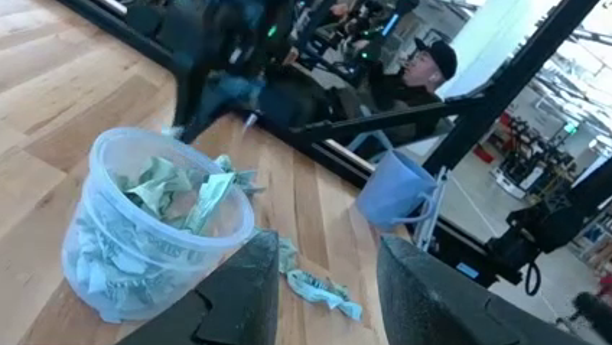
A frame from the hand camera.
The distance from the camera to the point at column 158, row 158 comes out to 31.2 centimetres.
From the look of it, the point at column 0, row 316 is 24.1 centimetres from the camera.
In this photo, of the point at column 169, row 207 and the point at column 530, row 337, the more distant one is the point at column 169, row 207.
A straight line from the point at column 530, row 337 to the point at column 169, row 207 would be 26.4 centimetres long.
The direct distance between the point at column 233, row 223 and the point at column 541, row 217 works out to 70.2 centimetres.
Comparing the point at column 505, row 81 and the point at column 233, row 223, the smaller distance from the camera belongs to the point at column 233, row 223.
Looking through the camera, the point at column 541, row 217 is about 82.9 centimetres away.
